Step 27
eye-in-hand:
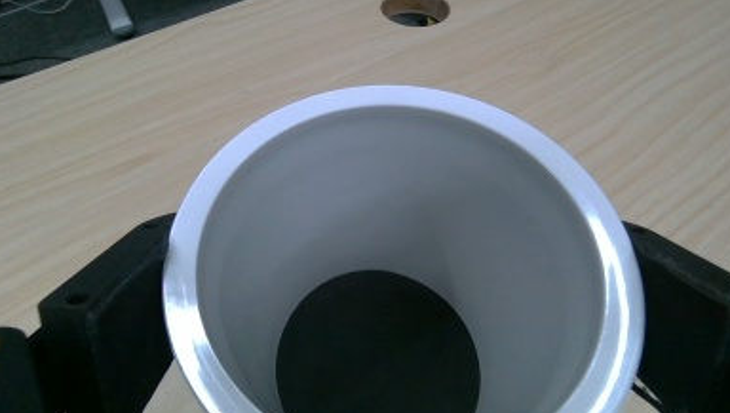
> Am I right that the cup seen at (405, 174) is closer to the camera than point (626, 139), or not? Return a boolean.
True
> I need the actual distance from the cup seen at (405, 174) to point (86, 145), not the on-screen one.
About 19.8cm, straight-line.
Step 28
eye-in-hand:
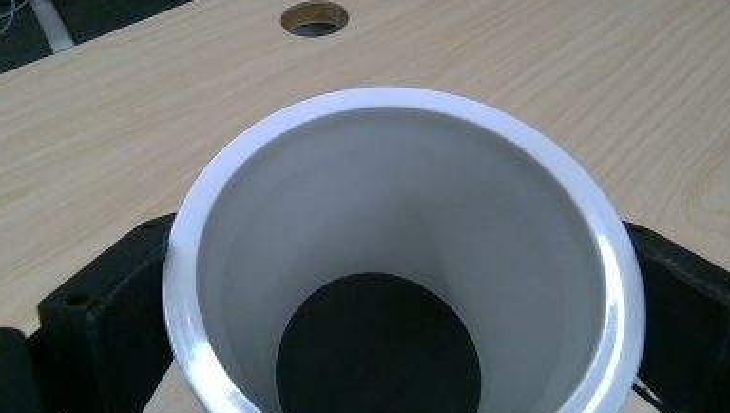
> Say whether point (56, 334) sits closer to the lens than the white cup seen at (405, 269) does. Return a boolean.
True
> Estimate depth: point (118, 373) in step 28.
6.2cm.
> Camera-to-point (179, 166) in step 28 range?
It's 21.1cm away.
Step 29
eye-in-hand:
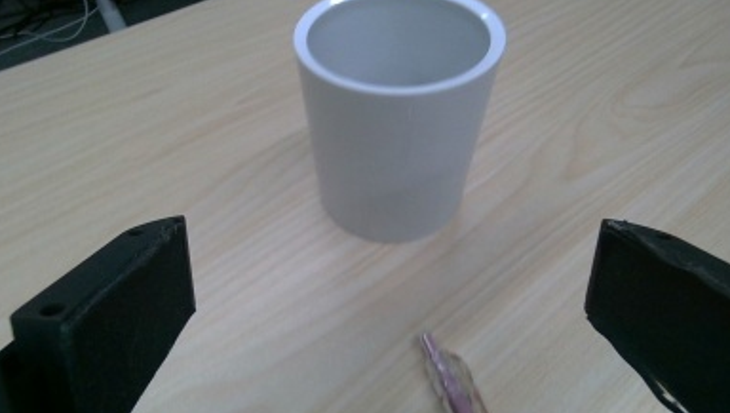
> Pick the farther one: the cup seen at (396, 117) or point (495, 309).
Point (495, 309) is more distant.
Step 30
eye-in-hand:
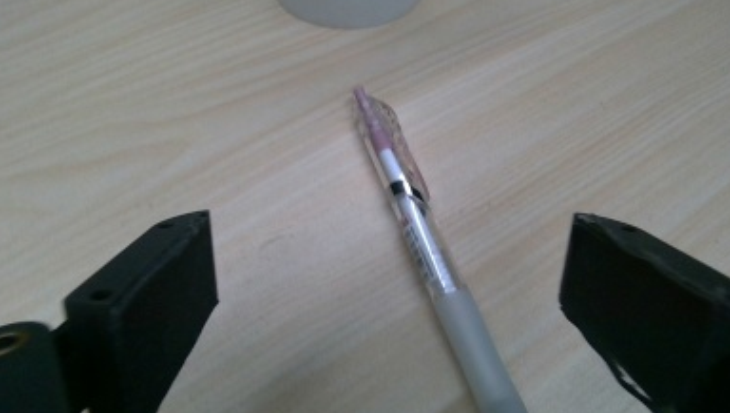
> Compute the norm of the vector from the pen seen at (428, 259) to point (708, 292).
Straight line: 7.4cm.
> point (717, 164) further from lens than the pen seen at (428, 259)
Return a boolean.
True
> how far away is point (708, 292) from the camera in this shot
Maybe 6.4cm.
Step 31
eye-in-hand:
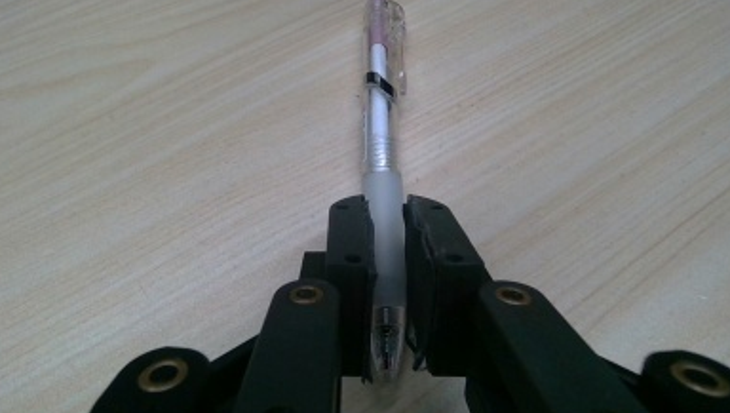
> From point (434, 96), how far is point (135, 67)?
11.7cm or so.
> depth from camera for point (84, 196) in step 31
It's about 12.6cm away.
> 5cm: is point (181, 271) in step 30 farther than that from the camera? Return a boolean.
True
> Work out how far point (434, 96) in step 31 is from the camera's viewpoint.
About 14.8cm.
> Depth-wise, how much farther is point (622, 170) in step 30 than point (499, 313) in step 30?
It's 3.4cm farther away.
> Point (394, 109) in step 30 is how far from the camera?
The depth is 18.0cm.
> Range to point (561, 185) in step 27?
8.2cm.
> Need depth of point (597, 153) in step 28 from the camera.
22.5cm or so.
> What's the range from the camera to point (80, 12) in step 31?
I'd say 17.9cm.
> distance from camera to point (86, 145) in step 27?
Roughly 21.5cm.
